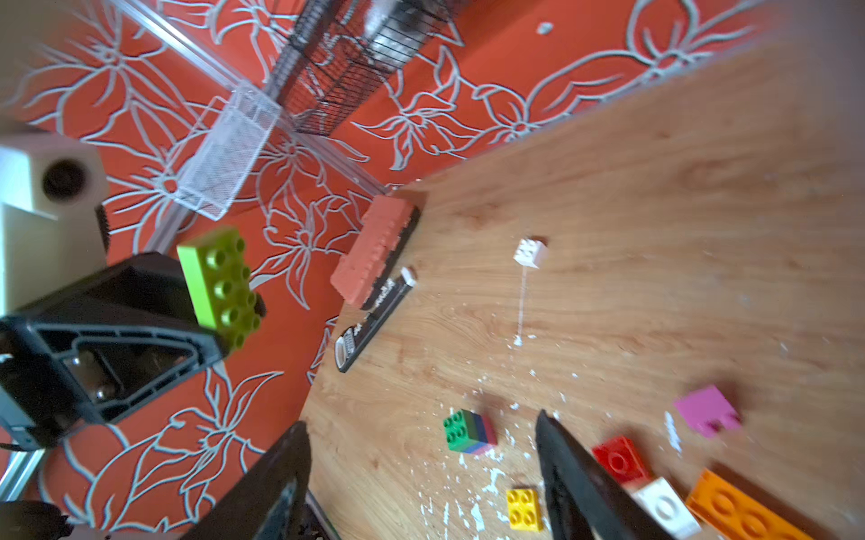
Question: Estimate how far the green brick near x=217, y=272 sits to the left or right of the gripper tips.
Answer: Left: 11.1 cm.

Question: What offset, measured in the gripper's frame, separates the fingertips from the orange brick near x=740, y=518?
Answer: Right: 22.1 cm, down: 15.7 cm, forward: 5.4 cm.

Question: To line the tool tip up with the green brick near x=217, y=272, do you move up or down in the image?
Answer: Up.

Question: How far to go forward till I'm level with the green brick near x=217, y=272?
Answer: 7.9 cm.

